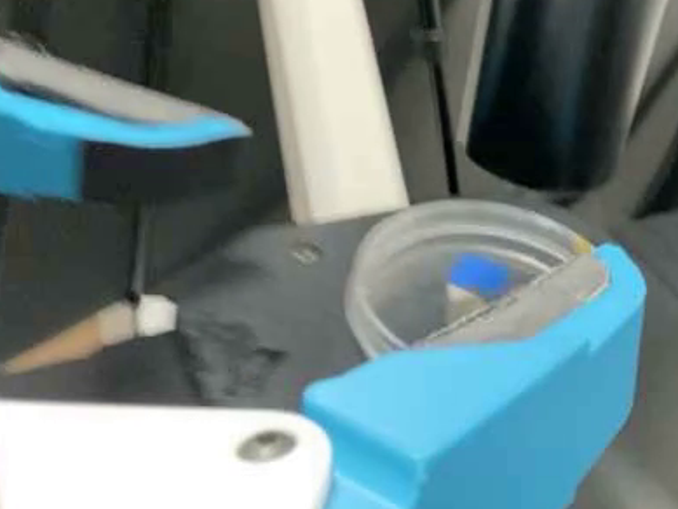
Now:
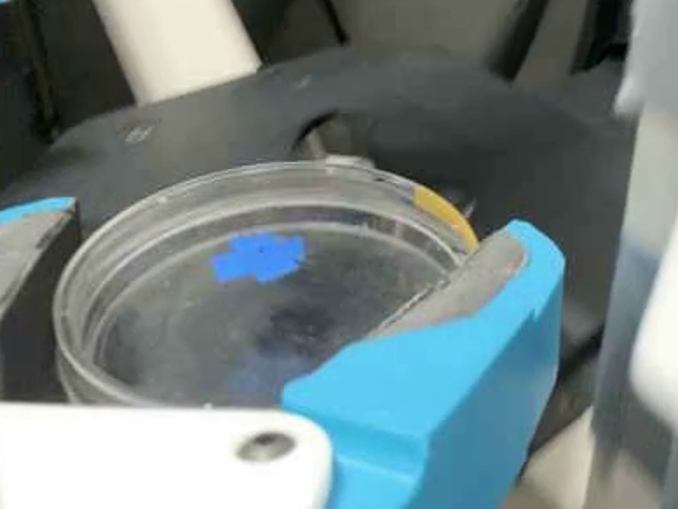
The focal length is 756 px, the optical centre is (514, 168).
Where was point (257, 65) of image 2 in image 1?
[406, 202]
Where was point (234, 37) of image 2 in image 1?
[392, 177]
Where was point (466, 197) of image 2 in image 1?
hidden
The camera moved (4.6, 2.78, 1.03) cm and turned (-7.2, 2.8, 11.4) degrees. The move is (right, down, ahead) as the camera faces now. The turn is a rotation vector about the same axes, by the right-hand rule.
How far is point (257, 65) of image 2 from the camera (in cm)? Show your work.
Same point in image 1: (406, 202)
Lens distortion: small
With the camera's turn undone = (406, 202) rotated by (7.2, -2.8, -11.4) degrees = (368, 132)
Shift in x = 368 − 257 = 111 px
Pixels from centre = 368 − 514 = -146 px
Depth = (focal length × move right − pixels from centre × move ahead) ÷ shift = (756 × 4.6 − (-146) × 1.03) ÷ 111 = (3477.6 − (-150.38)) ÷ 111 = 3627.98 ÷ 111 = 32.7 cm
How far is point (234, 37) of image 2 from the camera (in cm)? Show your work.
Same point in image 1: (392, 177)
Lens distortion: small
With the camera's turn undone = (392, 177) rotated by (7.2, -2.8, -11.4) degrees = (348, 110)
Shift in x = 348 − 234 = 114 px
Pixels from centre = 348 − 514 = -166 px
Depth = (focal length × move right − pixels from centre × move ahead) ÷ shift = (756 × 4.6 − (-166) × 1.03) ÷ 114 = (3477.6 − (-170.98)) ÷ 114 = 3648.58 ÷ 114 = 32.0 cm
